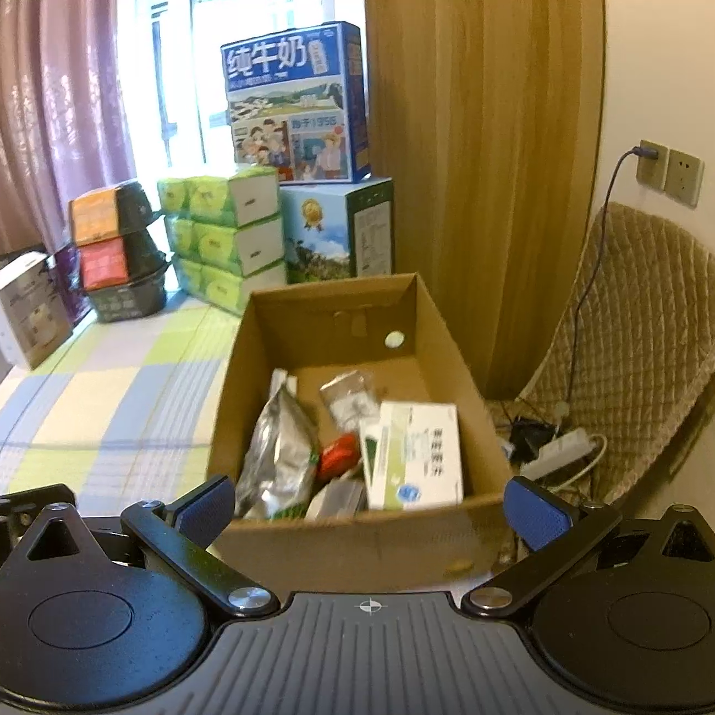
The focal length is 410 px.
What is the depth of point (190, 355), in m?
0.616
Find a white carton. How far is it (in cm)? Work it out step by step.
Pixel: (418, 465)
Opposite edges: (376, 455), (460, 458)
Size in pixels = √((460 − 376)² + (458 − 455)²) = 84 px
Actual size ≈ 7.1 cm
Depth = focal length × actual size / size in pixels = 410 × 7.1 / 84 = 34.7 cm
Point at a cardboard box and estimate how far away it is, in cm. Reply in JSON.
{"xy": [317, 331], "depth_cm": 53.4}
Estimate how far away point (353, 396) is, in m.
0.485
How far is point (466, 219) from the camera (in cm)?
78.6
